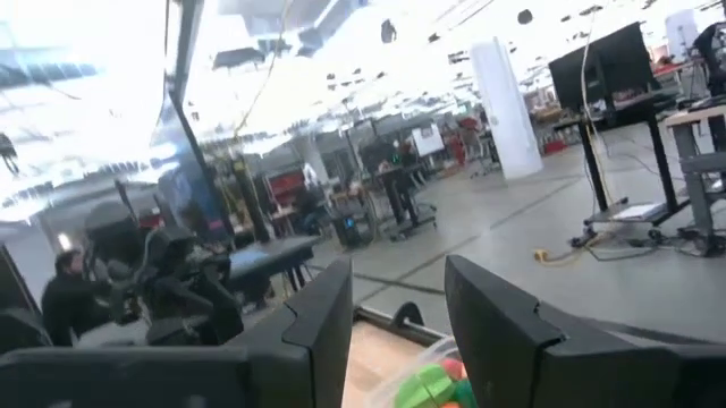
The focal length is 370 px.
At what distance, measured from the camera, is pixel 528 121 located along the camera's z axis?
5.455 m

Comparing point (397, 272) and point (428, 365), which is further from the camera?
point (397, 272)

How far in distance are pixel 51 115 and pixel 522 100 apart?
5.863 metres

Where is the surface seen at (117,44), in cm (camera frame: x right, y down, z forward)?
(-262.8, -172.5, 388.0)

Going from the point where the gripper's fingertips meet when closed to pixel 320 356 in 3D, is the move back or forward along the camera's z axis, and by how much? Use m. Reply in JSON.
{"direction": "back", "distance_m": 0.045}

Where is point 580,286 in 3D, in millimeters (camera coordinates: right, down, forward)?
(1411, 519, 2399)

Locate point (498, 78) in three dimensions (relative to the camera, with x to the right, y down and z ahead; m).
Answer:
(1.950, -1.869, 5.354)

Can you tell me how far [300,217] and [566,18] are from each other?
456.4cm

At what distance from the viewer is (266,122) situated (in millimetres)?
5144

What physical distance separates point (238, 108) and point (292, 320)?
5305mm

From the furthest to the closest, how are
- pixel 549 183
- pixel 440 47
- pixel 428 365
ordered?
1. pixel 440 47
2. pixel 549 183
3. pixel 428 365

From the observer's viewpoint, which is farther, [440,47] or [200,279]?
[440,47]

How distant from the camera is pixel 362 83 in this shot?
18.135 ft

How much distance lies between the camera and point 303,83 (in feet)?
17.277

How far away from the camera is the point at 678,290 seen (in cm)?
201.1

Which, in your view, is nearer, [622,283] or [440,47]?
[622,283]

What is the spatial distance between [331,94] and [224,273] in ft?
16.815

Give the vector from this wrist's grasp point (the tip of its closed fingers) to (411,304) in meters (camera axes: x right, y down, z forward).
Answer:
(0.084, 0.179, 0.638)

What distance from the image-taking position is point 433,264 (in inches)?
148.38

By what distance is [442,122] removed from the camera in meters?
5.989

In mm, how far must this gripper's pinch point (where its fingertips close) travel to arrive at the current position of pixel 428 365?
410

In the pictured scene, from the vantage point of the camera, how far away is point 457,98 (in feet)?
19.662

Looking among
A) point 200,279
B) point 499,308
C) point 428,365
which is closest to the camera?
point 499,308

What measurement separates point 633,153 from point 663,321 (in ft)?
9.073

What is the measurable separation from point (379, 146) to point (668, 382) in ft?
18.900

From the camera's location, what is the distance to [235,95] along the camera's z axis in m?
4.897

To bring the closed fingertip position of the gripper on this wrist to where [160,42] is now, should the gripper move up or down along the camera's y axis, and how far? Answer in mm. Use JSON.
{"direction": "up", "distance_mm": 1840}
